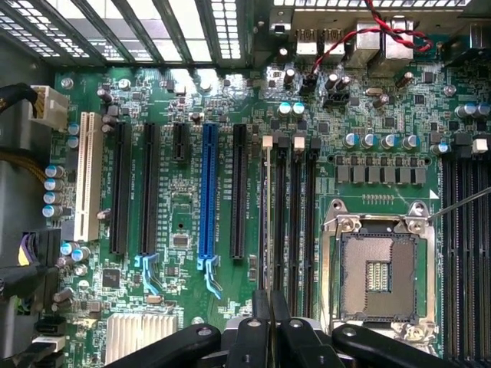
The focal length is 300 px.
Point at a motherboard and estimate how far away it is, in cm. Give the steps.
Position in the image: (205, 187)
Edges: (48, 218), (442, 205)
Size in pixels = √((442 − 48)² + (218 − 205)²) = 394 px
Actual size ≈ 27.5 cm
Depth = focal length × actual size ÷ size in pixels = 300 × 27.5 ÷ 394 = 20.9 cm
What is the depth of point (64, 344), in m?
0.206
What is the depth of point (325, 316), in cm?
20.3
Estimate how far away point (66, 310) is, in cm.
20.8
